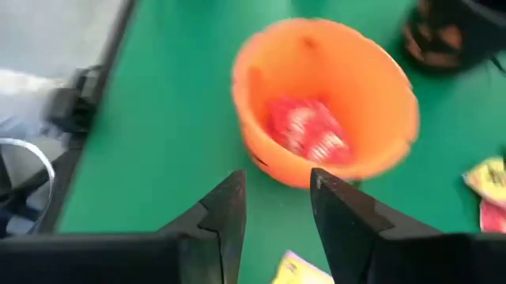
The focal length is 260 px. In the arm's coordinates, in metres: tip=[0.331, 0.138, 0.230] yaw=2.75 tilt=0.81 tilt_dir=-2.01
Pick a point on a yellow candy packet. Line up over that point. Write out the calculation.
Yellow candy packet: pixel (297, 272)
Spot straight below the gripper: (252, 238)
Error right in the image ≈ 0.053 m
Error up in the image ≈ -0.037 m
Image right, in the arm's axes = (cos(yaw), sin(yaw)) = (cos(2.75), sin(2.75)) = (-0.924, 0.382)
Image up, in the arm's axes = (-sin(yaw), cos(yaw)) = (-0.382, -0.924)
Move = error right * image right + error up * image up = 0.053 * (-0.924, 0.382) + (-0.037) * (-0.382, -0.924) = (-0.035, 0.054) m
Goal = tip + move = (0.331, 0.138) + (-0.035, 0.054) = (0.296, 0.192) m
Length of the move = sqrt((-0.035)^2 + 0.054^2) = 0.064 m
Lined up before the move (within 0.02 m)? 0.064 >= 0.02, so no
